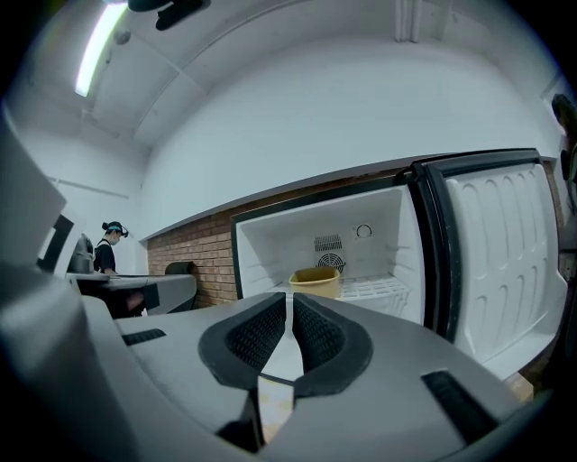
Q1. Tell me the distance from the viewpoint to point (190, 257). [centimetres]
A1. ~109.1 cm

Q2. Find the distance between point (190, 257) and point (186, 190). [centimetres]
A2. ~60.6 cm

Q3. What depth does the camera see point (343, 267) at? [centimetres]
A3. ~42.5 cm

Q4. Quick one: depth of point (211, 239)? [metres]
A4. ~1.001 m

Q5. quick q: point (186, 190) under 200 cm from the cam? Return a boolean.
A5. true

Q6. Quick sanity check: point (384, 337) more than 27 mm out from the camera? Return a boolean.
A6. true

